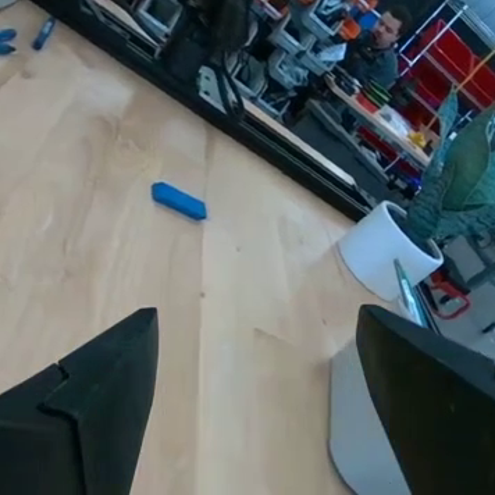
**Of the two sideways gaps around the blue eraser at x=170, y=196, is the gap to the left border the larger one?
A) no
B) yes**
A)

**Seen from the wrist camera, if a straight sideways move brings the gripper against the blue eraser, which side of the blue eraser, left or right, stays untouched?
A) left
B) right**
A)

